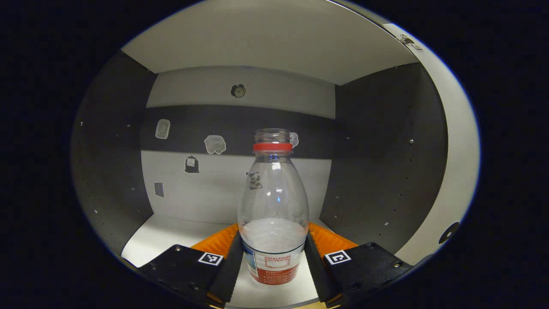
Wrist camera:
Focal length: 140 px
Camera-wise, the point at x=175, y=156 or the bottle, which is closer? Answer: bottle
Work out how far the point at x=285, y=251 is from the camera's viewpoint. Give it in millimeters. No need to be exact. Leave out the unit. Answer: 84
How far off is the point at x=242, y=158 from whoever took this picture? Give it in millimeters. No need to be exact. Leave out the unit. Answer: 288
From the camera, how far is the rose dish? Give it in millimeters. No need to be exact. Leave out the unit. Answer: rose dish not found
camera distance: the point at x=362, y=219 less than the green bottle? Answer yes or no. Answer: not found
